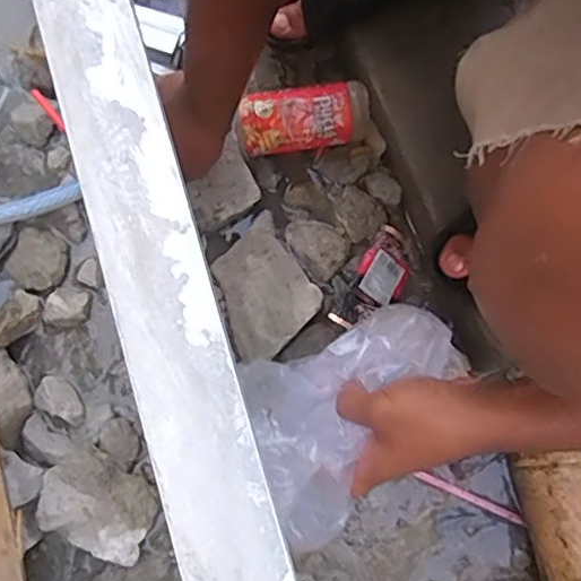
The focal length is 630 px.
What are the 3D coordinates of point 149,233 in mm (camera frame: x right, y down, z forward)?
(-71, -29, 315)

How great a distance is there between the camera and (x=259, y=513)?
0.30 m

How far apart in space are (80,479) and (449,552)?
0.34 meters

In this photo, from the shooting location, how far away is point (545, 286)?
0.19 m

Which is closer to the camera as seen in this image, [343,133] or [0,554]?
[0,554]

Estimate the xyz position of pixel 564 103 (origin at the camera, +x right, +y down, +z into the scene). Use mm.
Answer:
(81, -56, 187)

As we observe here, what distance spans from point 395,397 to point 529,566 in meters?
0.29

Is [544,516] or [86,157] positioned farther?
[544,516]

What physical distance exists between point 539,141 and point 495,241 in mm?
34

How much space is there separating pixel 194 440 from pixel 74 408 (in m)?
0.29

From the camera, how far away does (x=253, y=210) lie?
597 millimetres

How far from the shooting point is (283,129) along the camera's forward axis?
57.0 cm

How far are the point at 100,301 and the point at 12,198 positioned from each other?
0.434ft

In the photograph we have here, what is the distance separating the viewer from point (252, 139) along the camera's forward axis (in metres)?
0.57

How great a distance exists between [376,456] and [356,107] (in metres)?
0.32

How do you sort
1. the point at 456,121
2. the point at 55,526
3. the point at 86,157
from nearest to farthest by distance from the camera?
the point at 86,157
the point at 55,526
the point at 456,121

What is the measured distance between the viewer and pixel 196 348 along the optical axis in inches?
12.07

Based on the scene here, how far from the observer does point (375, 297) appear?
1.934ft

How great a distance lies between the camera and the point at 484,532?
0.58 m

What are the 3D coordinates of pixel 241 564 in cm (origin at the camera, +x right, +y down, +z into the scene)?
(-2.3, 12.7, 29.3)

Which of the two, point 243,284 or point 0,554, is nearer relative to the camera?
point 0,554

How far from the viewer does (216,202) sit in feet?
1.89

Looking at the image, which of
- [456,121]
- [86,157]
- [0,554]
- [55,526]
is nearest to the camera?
[86,157]
